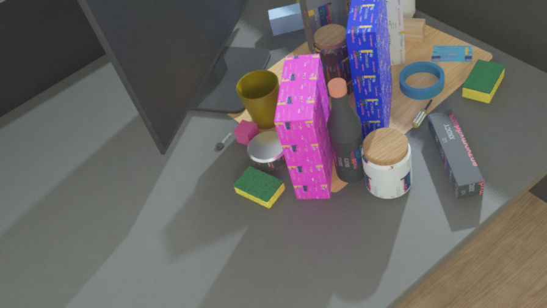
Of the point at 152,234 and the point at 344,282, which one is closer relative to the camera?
the point at 344,282

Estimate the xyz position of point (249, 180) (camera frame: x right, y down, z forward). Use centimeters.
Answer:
(-4.6, 5.2, 112.9)

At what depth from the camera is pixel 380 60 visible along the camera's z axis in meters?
0.997

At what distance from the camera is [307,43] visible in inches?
54.23

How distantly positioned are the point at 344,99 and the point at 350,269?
11.47 inches

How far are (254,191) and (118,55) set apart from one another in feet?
1.164

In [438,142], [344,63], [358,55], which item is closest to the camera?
[358,55]

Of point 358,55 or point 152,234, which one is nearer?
point 358,55

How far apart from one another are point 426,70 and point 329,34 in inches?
9.53

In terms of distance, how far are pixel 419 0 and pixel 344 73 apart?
627mm

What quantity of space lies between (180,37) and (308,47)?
1.178ft

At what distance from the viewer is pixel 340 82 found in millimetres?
954

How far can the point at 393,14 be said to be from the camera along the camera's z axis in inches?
46.91

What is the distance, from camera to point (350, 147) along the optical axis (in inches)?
40.51

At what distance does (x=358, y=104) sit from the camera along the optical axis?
1047 millimetres

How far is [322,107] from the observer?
1045 mm

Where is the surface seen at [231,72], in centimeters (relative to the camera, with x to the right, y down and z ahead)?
(-10.2, -19.6, 138.2)

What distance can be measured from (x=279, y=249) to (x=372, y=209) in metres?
0.185

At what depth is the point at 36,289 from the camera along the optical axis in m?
1.097

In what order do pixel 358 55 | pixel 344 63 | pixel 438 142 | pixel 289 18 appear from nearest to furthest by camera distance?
pixel 358 55
pixel 438 142
pixel 344 63
pixel 289 18

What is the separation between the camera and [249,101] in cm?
116.8

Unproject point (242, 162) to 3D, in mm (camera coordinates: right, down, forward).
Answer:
(-64, 18, 1199)

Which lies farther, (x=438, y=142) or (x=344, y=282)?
(x=438, y=142)
